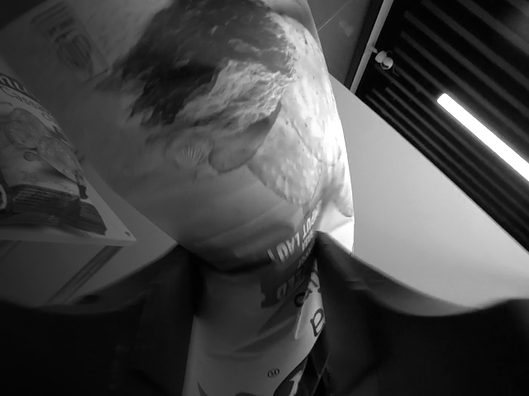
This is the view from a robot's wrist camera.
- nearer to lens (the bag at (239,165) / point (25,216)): bag at (239,165)
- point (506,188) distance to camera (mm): 2142
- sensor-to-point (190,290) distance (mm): 120
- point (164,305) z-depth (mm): 89
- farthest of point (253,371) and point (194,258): point (253,371)
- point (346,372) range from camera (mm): 97
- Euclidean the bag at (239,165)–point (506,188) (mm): 2610
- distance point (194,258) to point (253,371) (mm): 69
